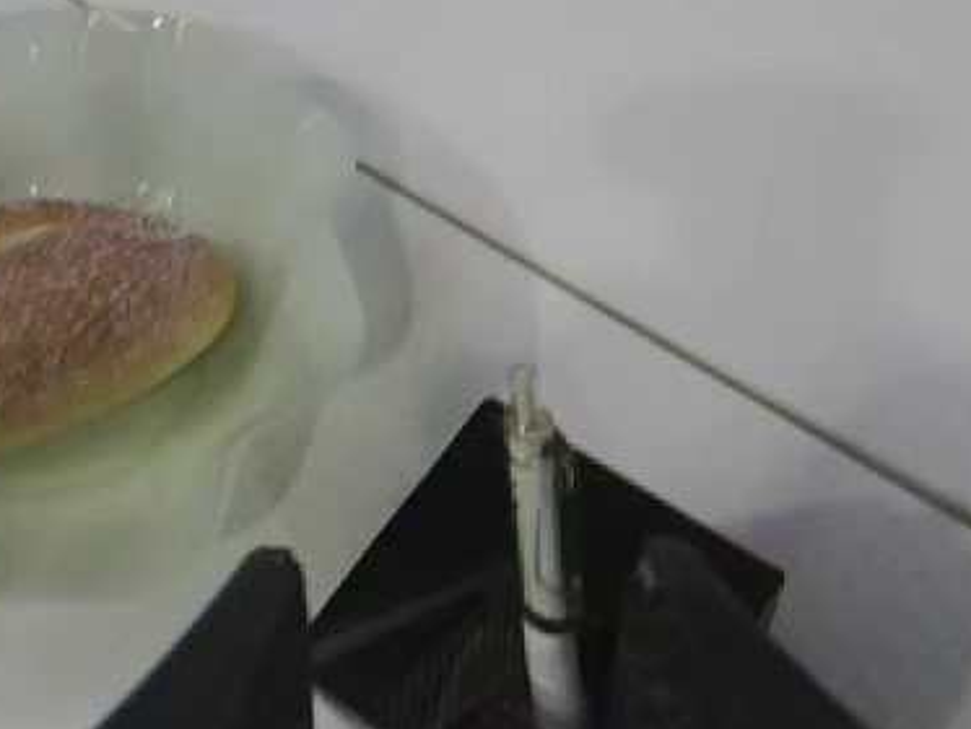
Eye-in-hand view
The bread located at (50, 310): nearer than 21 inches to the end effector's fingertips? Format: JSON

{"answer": true}

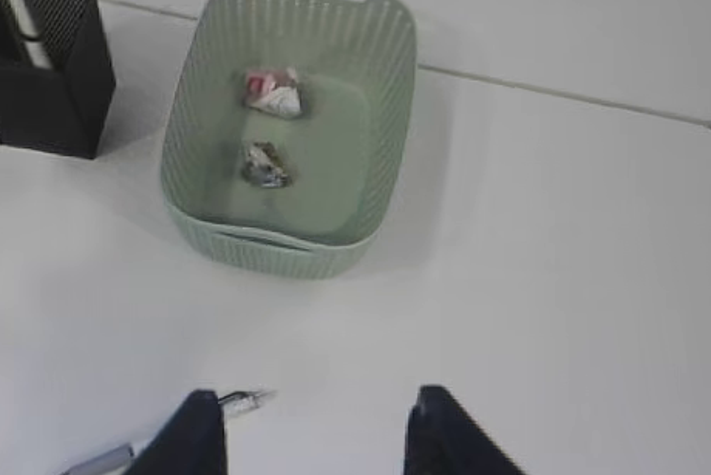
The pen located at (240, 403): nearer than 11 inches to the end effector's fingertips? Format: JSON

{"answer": false}

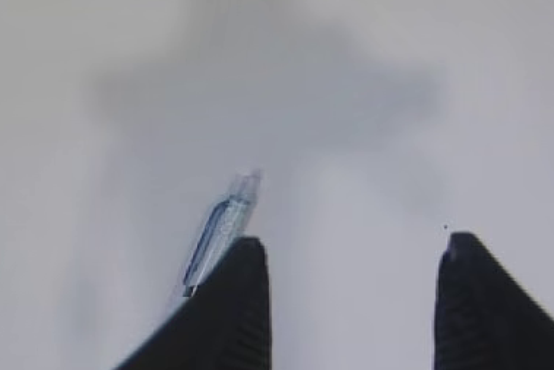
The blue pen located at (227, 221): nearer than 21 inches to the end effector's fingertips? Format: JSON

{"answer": true}

